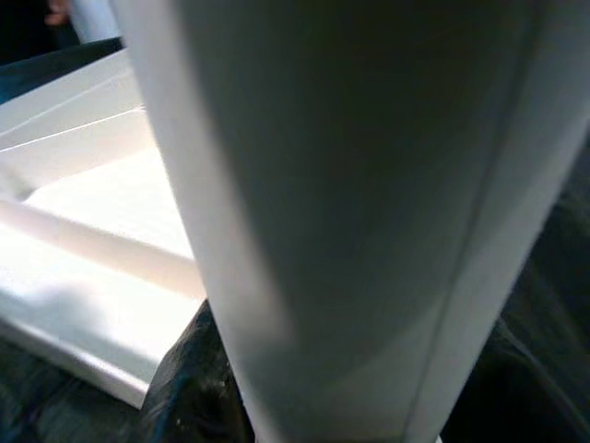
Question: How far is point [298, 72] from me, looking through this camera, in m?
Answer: 0.036 m

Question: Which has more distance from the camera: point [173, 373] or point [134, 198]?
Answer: Point [134, 198]

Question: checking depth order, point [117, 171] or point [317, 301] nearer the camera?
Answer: Point [317, 301]

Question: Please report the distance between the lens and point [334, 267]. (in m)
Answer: 0.048 m

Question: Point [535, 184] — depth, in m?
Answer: 0.062 m

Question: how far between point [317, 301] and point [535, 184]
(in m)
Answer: 0.042 m

